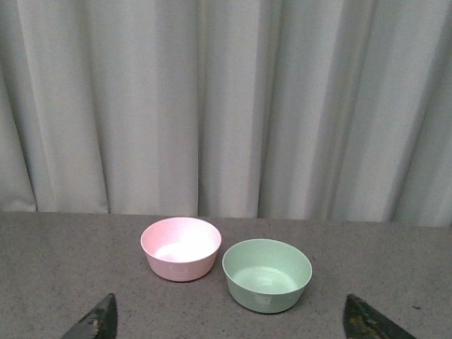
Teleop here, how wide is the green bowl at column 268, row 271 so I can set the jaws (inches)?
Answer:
4.5
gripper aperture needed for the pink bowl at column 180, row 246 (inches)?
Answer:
4.4
